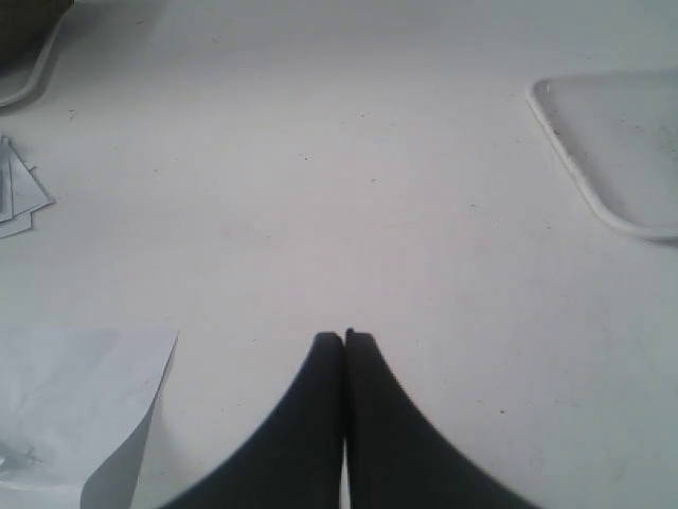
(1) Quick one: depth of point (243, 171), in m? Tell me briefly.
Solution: The camera is 0.387 m from point (243, 171).
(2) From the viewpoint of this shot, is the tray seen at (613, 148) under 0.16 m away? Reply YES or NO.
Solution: NO
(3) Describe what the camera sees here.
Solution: The view looks over a pale, mostly empty surface scattered with small dark specks. Parts of light-coloured trays show at the upper left and right edges, and some flat, paper-like pieces lie along the left side. The dark tips of the gripper stick up from the bottom.
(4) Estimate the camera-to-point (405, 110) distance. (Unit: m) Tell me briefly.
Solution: I'd say 0.439 m.
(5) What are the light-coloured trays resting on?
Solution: They are resting on a pale, speckled tabletop.
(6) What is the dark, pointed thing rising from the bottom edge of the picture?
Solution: The robot's gripper fingers
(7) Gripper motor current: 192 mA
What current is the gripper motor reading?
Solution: 192 mA
